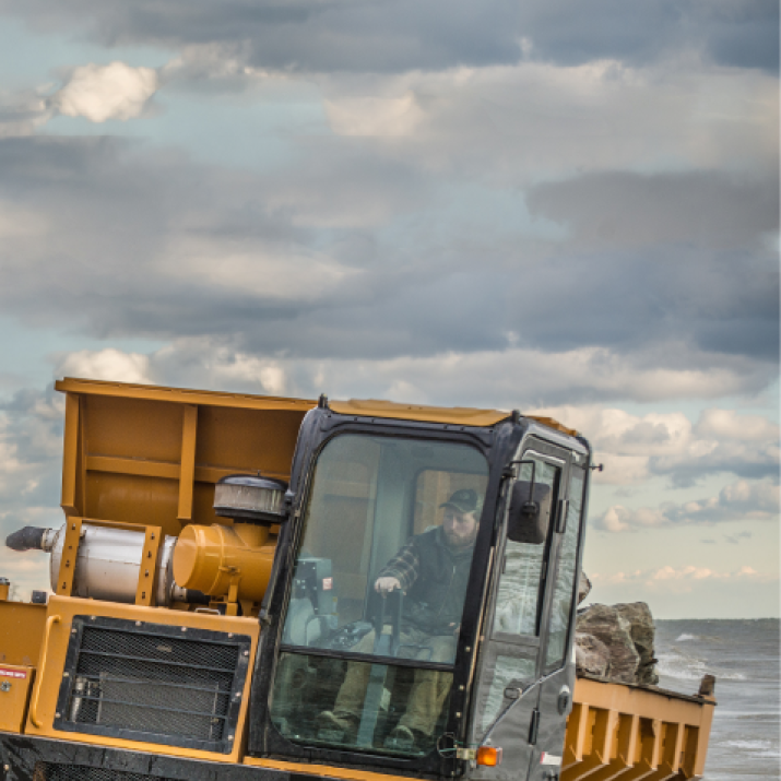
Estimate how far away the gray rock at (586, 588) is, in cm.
1410.5
